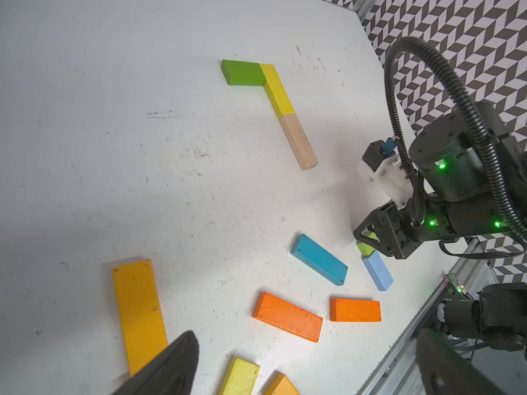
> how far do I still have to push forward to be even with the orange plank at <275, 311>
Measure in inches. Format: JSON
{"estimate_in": 4.8}
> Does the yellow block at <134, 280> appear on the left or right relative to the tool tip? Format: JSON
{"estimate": "left"}
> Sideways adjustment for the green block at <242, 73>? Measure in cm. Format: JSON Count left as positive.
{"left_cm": 8.2}
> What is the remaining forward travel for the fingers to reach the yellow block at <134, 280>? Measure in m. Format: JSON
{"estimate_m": 0.092}
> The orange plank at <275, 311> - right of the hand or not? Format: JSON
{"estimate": false}
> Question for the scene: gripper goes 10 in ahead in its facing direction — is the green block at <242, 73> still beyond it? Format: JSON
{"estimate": true}
